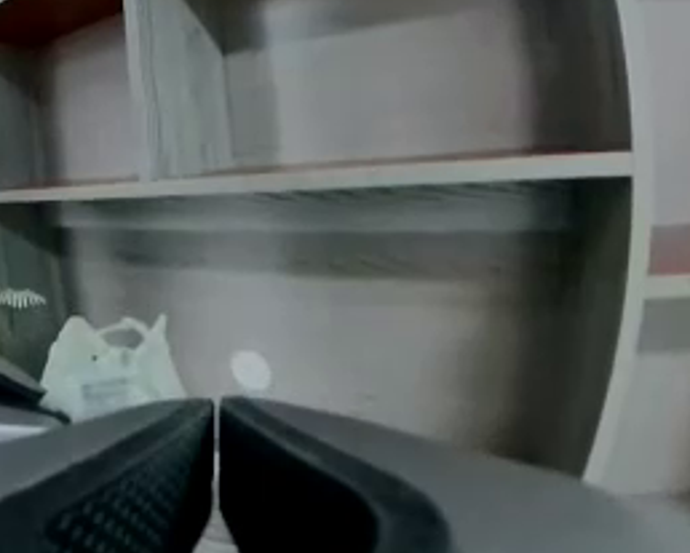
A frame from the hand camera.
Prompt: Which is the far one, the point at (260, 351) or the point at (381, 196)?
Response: the point at (260, 351)

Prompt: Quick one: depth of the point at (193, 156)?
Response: 313 mm

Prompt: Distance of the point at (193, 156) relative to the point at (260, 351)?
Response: 224 mm

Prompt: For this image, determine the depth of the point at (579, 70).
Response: 252 mm

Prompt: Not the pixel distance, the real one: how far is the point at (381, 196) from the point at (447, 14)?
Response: 162 mm

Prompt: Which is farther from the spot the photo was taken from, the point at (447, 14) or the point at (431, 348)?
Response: the point at (431, 348)

